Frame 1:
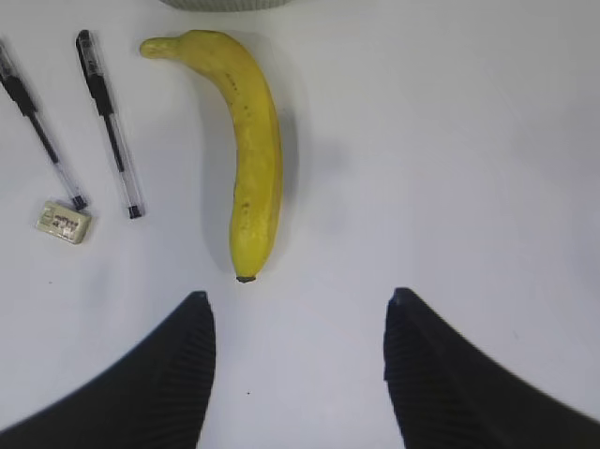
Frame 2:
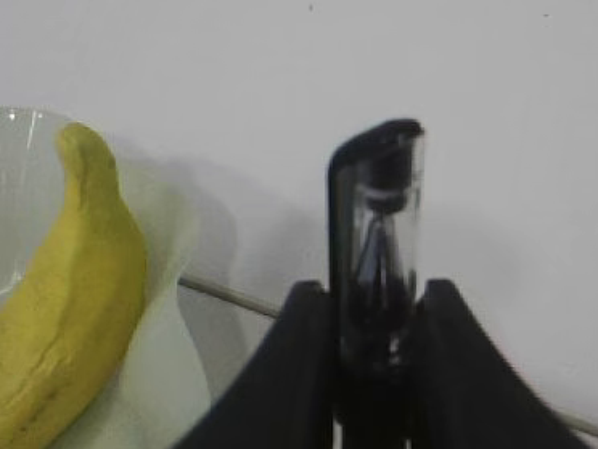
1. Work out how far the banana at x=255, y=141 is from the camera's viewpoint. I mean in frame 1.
12.6 inches.
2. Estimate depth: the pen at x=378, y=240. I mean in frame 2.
4.0 inches.
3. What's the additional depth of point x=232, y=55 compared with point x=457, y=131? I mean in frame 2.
2.1 inches.
